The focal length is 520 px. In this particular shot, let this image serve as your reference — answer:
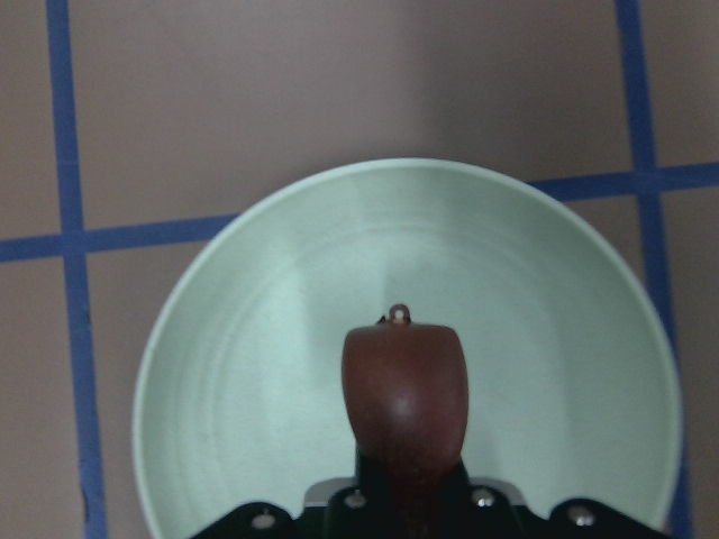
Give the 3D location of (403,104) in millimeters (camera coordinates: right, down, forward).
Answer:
(17, -68, 217)

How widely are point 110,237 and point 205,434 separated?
0.091 metres

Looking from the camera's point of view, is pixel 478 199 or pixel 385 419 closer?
pixel 385 419

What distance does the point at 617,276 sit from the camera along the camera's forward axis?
189 millimetres

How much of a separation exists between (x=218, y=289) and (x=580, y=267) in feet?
0.455

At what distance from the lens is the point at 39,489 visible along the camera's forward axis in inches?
8.57

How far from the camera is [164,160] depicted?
22.0 centimetres

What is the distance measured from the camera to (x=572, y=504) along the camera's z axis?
0.110m

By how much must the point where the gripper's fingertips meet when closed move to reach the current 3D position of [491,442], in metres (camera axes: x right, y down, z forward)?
(0.039, 0.012, 0.049)

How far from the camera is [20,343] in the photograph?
21.9 cm

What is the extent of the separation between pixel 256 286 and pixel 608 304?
0.136 m

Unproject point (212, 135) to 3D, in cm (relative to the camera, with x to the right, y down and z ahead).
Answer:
(-6.4, -5.6, 21.9)

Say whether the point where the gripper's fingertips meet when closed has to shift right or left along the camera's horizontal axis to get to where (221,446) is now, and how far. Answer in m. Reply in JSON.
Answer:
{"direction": "left", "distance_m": 0.069}

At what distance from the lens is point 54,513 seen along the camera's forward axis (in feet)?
0.713

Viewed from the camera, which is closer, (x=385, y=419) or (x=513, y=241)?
(x=385, y=419)

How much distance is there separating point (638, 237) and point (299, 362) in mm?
148

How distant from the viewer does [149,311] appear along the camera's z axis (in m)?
0.218

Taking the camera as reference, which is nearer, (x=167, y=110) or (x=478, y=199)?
(x=478, y=199)

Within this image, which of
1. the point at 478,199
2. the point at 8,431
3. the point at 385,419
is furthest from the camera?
the point at 8,431

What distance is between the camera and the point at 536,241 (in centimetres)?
20.2

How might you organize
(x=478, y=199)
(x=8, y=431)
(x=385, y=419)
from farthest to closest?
(x=8, y=431) → (x=478, y=199) → (x=385, y=419)

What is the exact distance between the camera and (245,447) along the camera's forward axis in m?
0.209

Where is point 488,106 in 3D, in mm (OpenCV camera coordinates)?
(52, -68, 217)

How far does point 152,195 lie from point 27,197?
0.054m

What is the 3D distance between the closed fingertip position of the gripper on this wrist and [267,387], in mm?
72

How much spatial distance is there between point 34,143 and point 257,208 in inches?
4.40

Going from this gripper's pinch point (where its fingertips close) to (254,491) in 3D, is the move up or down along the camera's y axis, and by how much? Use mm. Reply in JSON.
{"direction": "down", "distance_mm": 31}
